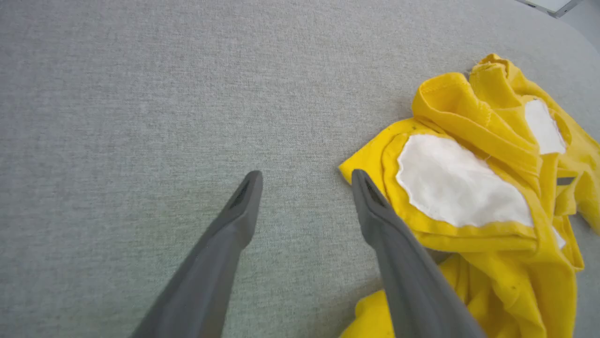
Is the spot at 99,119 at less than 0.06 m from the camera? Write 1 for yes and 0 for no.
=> 0
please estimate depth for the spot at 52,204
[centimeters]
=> approx. 10 cm
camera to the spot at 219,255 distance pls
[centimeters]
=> approx. 7 cm
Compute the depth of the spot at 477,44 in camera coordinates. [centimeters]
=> approx. 23 cm
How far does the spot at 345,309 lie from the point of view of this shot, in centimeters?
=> approx. 12 cm
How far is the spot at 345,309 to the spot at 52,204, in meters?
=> approx. 0.16 m
